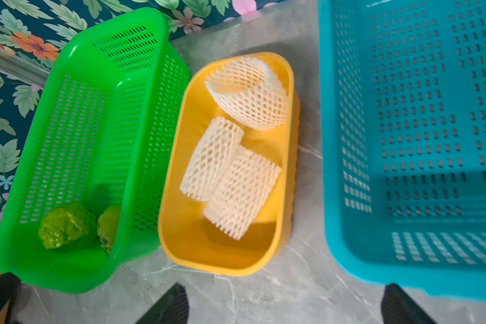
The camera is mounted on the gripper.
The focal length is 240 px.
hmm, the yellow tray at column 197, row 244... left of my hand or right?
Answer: left
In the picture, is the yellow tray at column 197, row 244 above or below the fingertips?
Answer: above
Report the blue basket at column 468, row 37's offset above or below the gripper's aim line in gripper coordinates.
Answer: up: 7.8 centimetres
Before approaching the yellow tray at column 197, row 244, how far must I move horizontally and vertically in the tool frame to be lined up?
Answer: left: 10.6 centimetres; down: 14.8 centimetres
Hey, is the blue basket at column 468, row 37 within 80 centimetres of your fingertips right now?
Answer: yes
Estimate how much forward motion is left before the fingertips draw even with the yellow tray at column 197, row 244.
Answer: 17.4 centimetres
